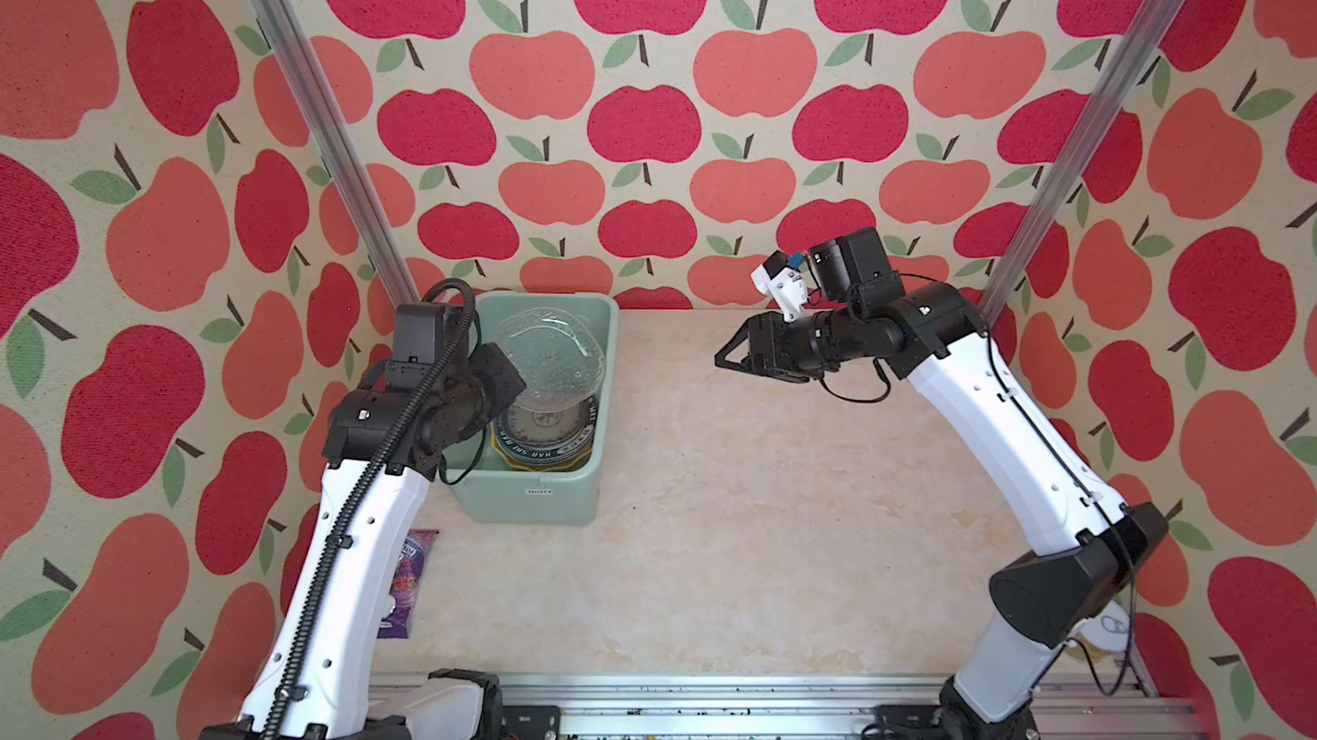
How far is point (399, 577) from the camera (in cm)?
86.6
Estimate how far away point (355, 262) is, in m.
1.072
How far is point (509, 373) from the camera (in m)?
0.630
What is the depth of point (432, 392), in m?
0.511
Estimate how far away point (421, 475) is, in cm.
46.9
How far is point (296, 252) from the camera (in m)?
0.885
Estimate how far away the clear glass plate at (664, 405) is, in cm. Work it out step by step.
True size ≈ 13.8 cm
Edges: (639, 380), (689, 430)
Size in the image = √((689 - 639)² + (430 - 380)²) = 71 px
Focal length ≈ 600 px
Distance = focal length · true size / size in the image = 600 · 13.8 / 71 = 116.6 cm
